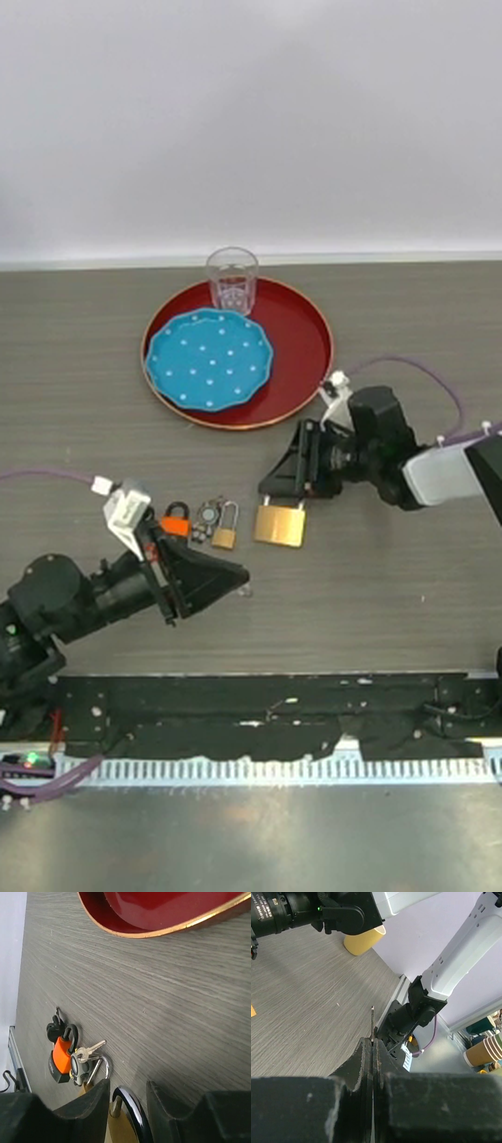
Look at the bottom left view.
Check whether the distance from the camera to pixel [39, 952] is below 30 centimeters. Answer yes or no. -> no
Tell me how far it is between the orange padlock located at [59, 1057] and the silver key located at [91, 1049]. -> 7 centimeters
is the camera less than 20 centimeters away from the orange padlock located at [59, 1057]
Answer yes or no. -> no
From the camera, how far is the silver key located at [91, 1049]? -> 21 centimeters
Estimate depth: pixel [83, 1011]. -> 24 centimeters
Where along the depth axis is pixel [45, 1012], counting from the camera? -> 38 centimeters
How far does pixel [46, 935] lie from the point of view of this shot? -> 32 centimeters
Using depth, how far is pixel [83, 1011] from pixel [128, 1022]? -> 9 centimeters
